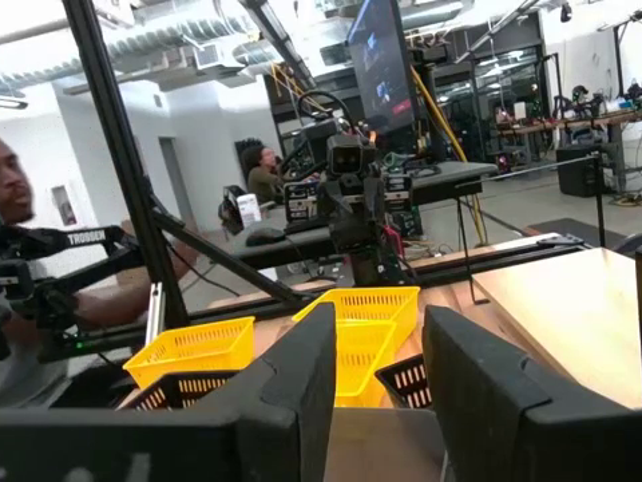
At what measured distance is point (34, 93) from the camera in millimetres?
4178

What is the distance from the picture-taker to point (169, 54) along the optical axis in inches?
173.89

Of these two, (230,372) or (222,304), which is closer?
(230,372)

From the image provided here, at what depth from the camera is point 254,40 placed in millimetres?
4480

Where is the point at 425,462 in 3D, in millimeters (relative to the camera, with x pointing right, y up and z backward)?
(68, -143, -274)

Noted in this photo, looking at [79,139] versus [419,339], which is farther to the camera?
[79,139]

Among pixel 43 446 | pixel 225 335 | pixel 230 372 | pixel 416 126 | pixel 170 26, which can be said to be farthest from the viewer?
pixel 170 26

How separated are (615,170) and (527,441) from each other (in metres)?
4.35

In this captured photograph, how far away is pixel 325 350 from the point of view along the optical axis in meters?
0.08

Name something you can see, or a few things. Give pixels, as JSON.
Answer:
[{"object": "table", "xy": [641, 315]}]

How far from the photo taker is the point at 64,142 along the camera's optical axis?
4.27 meters

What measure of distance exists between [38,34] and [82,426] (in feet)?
14.91

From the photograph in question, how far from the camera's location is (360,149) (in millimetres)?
613

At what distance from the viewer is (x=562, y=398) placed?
0.06m

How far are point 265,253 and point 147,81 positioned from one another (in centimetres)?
437.7

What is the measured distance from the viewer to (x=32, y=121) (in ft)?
13.89

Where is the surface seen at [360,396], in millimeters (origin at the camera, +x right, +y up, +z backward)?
(37, -144, -397)

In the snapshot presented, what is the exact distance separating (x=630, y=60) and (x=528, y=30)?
104.4 cm
